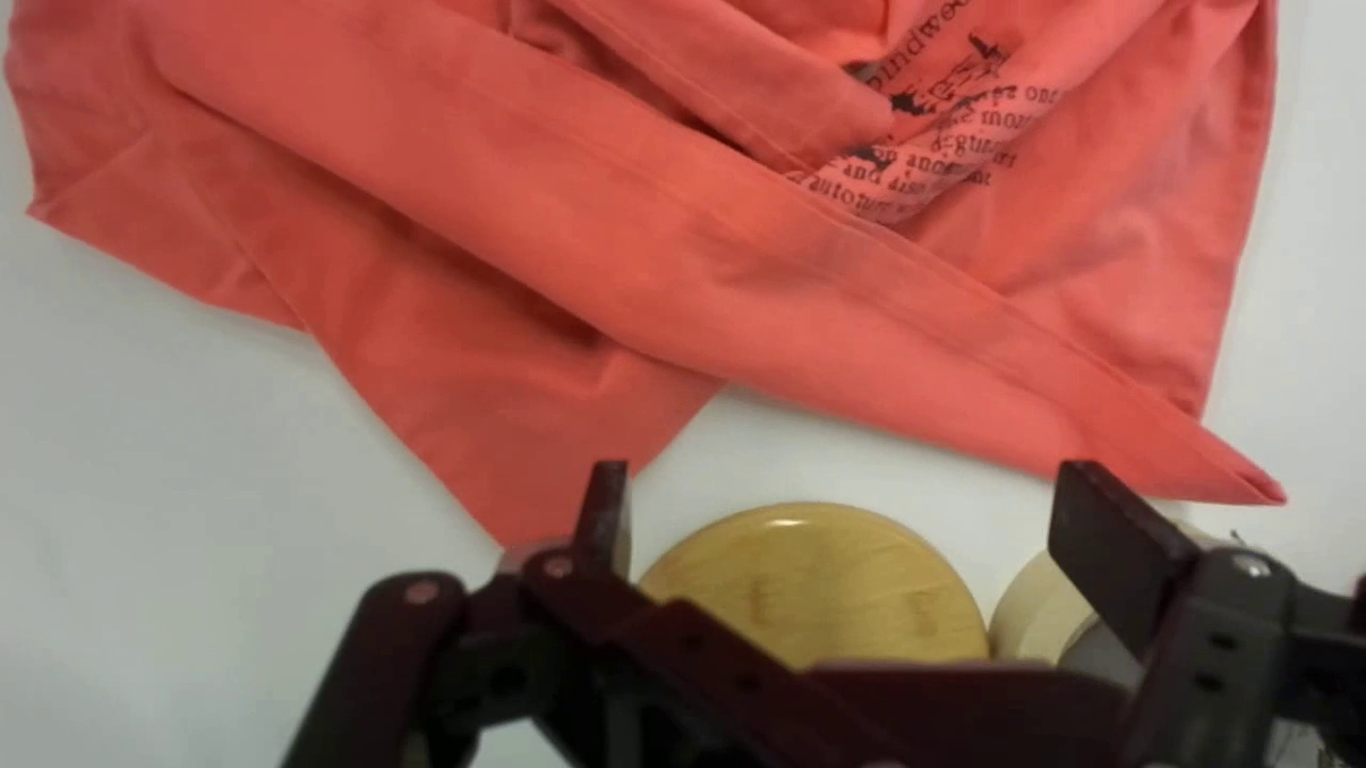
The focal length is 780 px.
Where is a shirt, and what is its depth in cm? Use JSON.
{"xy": [555, 224], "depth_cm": 24.8}
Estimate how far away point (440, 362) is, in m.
0.273
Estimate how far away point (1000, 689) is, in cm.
9.2
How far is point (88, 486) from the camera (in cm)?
29.7
